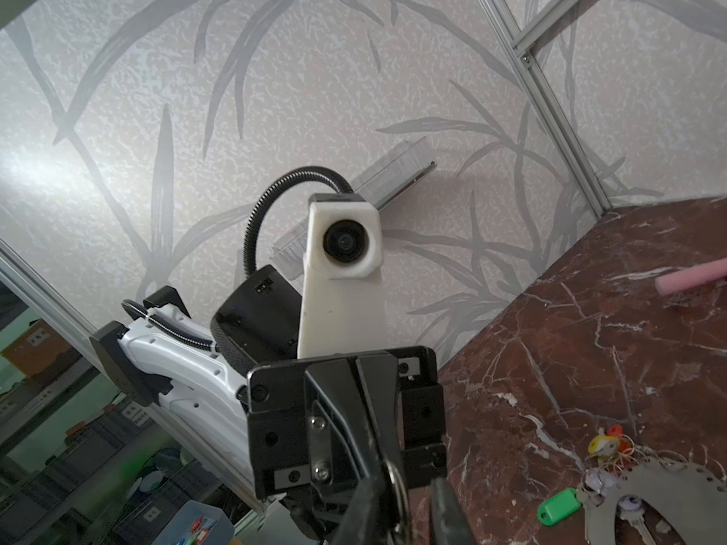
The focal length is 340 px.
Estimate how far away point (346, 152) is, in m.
0.723
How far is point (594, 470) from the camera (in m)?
0.348
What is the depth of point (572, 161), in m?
0.796
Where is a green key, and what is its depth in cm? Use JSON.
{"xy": [561, 505], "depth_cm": 35.3}
